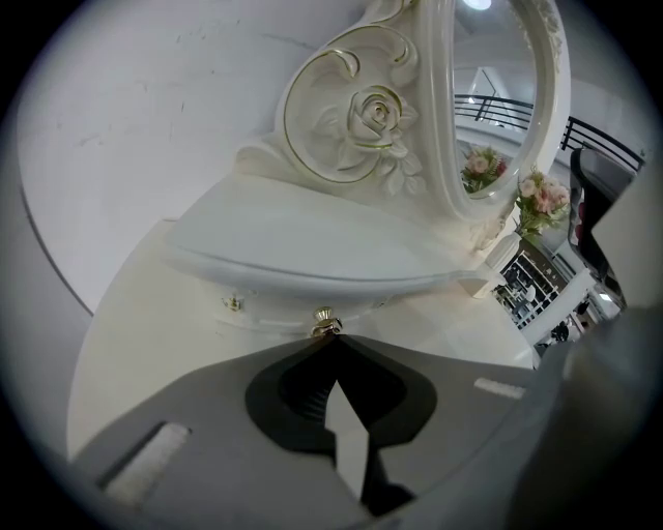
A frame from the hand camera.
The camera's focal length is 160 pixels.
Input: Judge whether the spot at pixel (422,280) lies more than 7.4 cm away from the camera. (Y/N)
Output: Y.
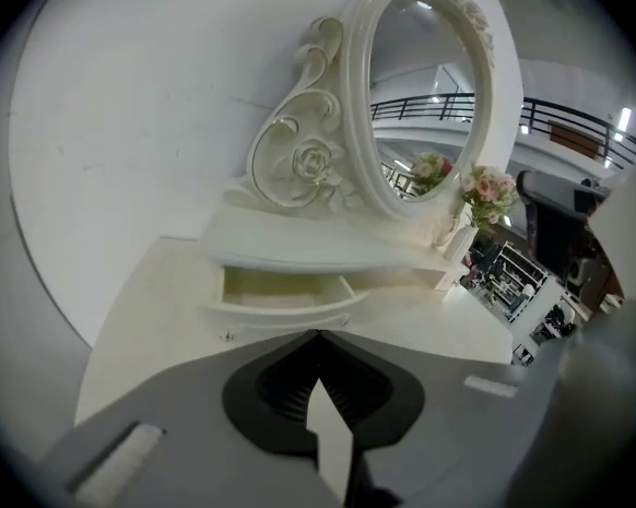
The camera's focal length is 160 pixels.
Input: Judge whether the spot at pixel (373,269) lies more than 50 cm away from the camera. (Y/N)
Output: N.
